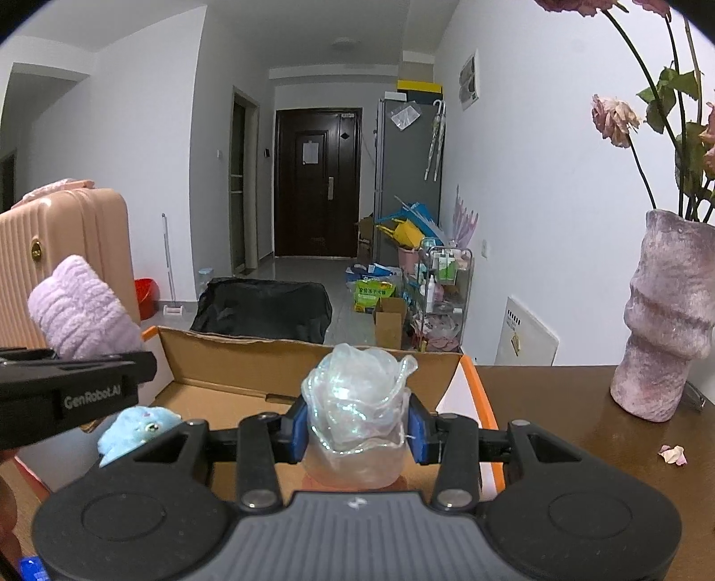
Input: Report the depth value at the spot at column 297, row 274.
Output: In this image, the depth of the spot at column 297, row 274 is roughly 3800 mm.
Input: Does the camera see the spot at column 137, row 317 from a shorter distance than the spot at column 404, row 439? Reply YES or NO.
Output: NO
Input: Say the depth of the spot at column 125, row 284.
Output: From the lens, the spot at column 125, row 284 is about 360 mm away.
Input: farther from camera: the spot at column 322, row 389 than the spot at column 140, row 218? Reply YES or NO.
Output: NO
